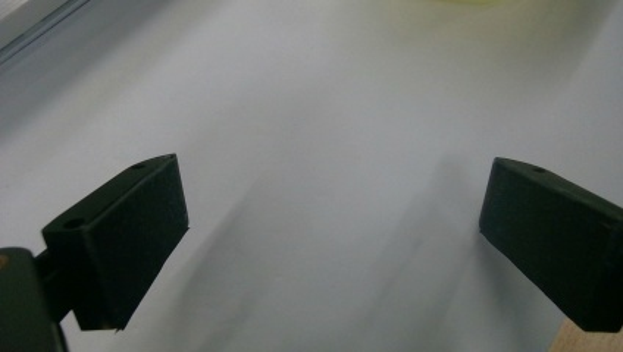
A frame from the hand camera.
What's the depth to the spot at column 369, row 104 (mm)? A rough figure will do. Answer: 129 mm
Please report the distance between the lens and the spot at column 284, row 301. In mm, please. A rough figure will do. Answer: 101 mm
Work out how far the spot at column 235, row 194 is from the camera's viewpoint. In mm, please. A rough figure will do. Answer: 118 mm
